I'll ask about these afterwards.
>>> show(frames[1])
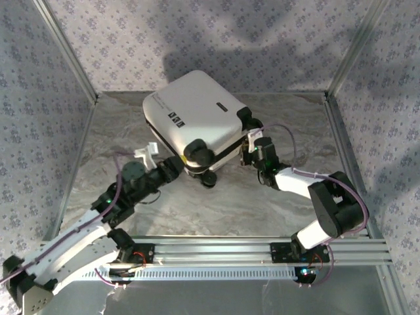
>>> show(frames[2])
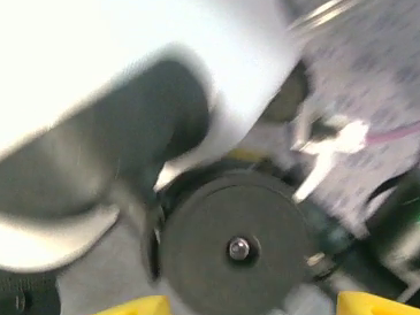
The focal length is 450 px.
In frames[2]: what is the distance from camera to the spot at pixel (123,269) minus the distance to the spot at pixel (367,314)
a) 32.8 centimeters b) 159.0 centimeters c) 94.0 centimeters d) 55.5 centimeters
a
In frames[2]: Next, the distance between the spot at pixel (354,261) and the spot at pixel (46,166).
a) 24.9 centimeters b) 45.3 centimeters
a
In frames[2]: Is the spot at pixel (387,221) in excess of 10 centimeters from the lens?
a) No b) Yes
b
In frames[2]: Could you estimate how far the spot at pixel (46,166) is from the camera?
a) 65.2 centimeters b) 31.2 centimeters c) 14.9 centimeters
c
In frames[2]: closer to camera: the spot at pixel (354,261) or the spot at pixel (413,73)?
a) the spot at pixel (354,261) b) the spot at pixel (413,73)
a
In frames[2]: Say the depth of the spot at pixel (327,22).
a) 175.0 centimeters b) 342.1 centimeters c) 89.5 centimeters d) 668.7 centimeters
c
